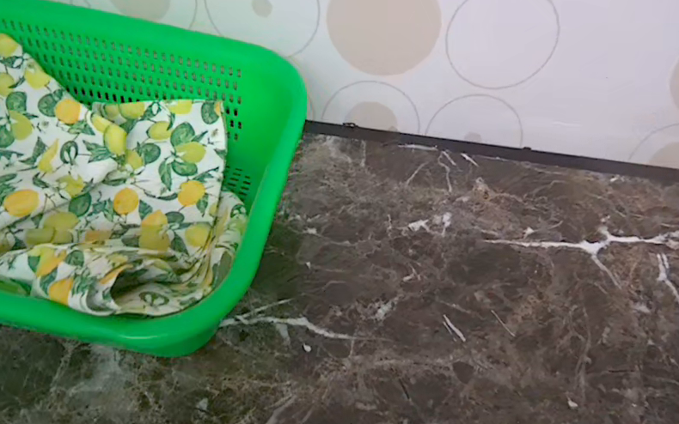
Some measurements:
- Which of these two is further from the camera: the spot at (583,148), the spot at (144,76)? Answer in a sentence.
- The spot at (583,148), it's more distant.
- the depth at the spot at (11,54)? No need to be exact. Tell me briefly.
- 51 cm.
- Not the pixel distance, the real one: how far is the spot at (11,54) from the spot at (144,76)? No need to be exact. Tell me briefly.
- ~11 cm
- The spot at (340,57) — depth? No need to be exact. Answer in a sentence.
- I'd estimate 57 cm.
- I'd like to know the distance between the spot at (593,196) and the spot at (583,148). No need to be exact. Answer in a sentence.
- They're about 8 cm apart.
